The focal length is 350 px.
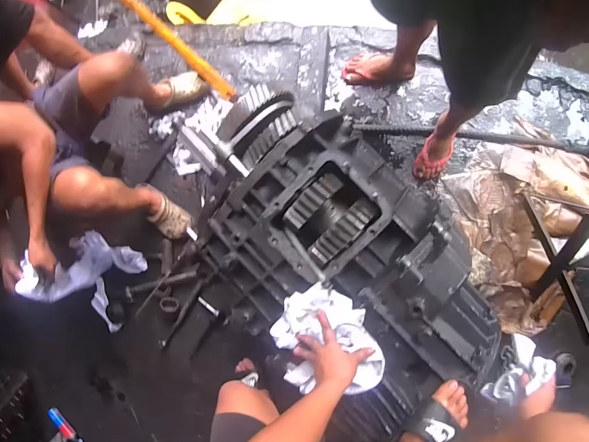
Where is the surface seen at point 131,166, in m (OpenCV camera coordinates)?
(-0.624, -0.199, 1.233)

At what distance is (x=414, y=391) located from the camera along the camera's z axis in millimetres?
644

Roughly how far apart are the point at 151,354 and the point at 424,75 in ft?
4.72

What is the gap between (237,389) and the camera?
2.248 feet

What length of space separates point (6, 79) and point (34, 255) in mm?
982

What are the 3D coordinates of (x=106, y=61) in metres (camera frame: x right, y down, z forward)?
(-0.462, -0.381, 0.708)

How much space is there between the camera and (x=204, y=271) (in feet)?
2.93

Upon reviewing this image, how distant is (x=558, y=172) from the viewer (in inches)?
40.56

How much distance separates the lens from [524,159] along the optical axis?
1.07 m

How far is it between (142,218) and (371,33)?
1.07 m

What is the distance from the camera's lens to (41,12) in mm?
714

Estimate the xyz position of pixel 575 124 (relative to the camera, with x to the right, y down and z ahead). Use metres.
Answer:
(1.161, -0.379, 1.071)

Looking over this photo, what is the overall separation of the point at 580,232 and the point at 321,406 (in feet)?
2.75

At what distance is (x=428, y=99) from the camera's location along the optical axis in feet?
3.67

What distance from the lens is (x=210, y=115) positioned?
46.52 inches

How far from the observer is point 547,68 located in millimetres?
1065

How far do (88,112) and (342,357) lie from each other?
2.891 feet

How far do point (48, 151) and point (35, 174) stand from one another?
0.08 m
